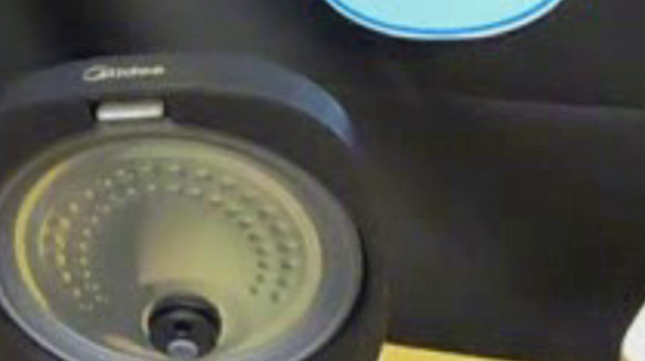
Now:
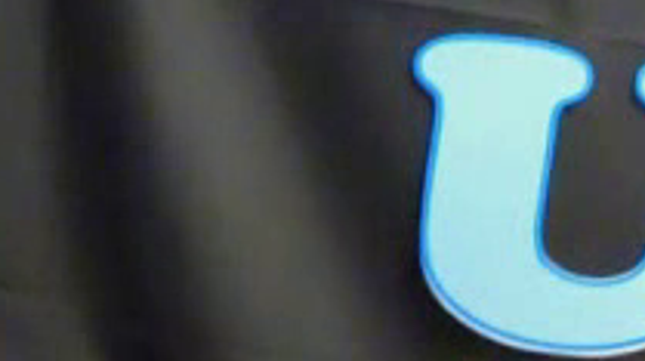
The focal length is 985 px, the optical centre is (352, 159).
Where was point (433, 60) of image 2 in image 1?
out of view
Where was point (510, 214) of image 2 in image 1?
out of view
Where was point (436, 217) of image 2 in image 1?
out of view
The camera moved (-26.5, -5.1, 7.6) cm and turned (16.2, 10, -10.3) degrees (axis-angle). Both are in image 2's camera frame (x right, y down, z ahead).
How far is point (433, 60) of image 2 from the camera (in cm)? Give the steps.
Match in image 1: out of view, so can't triangulate
Estimated depth ≈ 90.8 cm
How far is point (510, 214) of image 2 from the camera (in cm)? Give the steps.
Match in image 1: out of view, so can't triangulate
Estimated depth ≈ 88.8 cm
